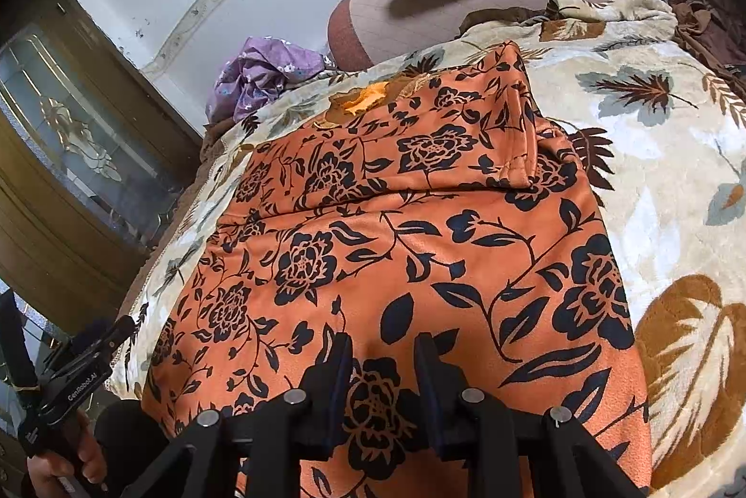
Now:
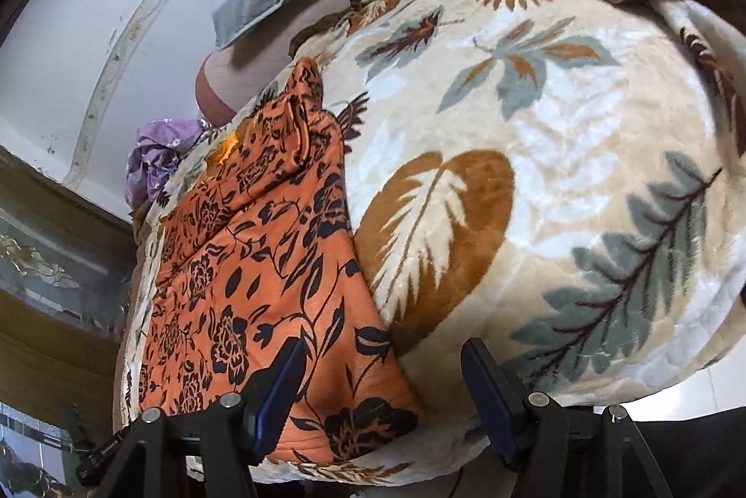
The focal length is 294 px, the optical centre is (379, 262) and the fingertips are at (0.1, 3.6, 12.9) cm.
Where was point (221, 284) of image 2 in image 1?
[365, 304]
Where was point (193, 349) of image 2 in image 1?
[273, 366]
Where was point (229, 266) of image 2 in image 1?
[382, 280]
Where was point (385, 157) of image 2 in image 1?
[659, 250]
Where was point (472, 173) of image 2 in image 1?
[738, 330]
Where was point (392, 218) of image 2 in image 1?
[670, 346]
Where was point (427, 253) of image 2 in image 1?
[697, 408]
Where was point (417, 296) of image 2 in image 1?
[673, 451]
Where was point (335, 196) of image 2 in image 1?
[617, 279]
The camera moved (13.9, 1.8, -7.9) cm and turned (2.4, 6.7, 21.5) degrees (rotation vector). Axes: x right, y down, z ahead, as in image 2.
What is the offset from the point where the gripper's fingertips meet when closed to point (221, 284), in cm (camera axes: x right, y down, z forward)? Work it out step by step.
Same point in image 1: (365, 304)
Lens distortion: too large to triangulate
Depth by eye: about 26.0 cm
Right of the camera: about -15.7 cm
Down from the camera: about 2.1 cm
Offset = (right, down, depth) - fingertips = (-15.7, 2.1, 26.0) - (0.1, 3.6, 12.9) = (-15.8, -1.5, 13.1) cm
Between the fingers? no
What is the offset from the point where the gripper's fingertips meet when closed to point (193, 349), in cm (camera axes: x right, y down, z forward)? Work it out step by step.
Same point in image 1: (273, 366)
Lens distortion: too large to triangulate
Depth by eye: about 26.5 cm
Right of the camera: about -20.5 cm
Down from the camera: about 9.5 cm
Offset = (right, down, depth) - fingertips = (-20.5, 9.5, 26.5) - (0.1, 3.6, 12.9) = (-20.6, 5.9, 13.6) cm
Between the fingers? no
